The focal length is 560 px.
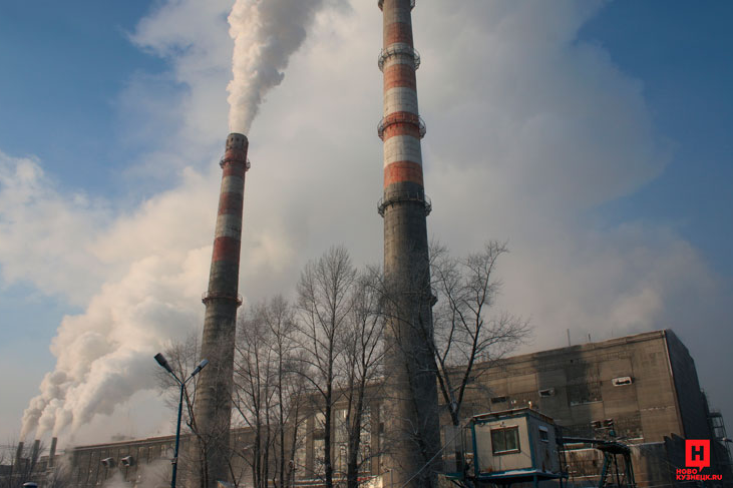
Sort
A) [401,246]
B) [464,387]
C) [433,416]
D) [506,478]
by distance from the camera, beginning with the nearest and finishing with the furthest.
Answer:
[506,478], [464,387], [433,416], [401,246]

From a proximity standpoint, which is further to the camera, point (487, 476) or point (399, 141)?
point (399, 141)

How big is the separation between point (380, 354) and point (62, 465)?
49.5m

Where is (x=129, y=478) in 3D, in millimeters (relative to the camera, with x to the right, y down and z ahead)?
(-24524, 24304, 58015)

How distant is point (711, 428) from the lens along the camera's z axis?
4351 cm

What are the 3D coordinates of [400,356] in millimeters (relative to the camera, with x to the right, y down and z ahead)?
(1511, 4992, 25037)

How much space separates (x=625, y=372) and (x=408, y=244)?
51.5 feet

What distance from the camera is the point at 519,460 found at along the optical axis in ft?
59.5

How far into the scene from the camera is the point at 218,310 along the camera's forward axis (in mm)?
40346

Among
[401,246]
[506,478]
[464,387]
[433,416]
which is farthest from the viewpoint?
[401,246]

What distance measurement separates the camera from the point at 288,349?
1044 inches

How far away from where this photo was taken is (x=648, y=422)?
32804 millimetres

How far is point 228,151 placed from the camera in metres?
44.9

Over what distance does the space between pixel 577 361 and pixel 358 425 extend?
19.1 m

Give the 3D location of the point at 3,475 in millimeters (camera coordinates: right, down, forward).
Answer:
(-37028, 23620, 57011)

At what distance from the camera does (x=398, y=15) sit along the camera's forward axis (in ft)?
132

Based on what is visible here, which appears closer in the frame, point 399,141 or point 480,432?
point 480,432

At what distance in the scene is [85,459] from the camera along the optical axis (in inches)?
2442

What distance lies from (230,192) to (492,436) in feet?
100

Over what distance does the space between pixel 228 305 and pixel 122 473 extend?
31195mm

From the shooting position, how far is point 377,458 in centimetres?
3487

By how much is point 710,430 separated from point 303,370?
35.1m

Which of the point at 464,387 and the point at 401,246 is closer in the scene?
the point at 464,387
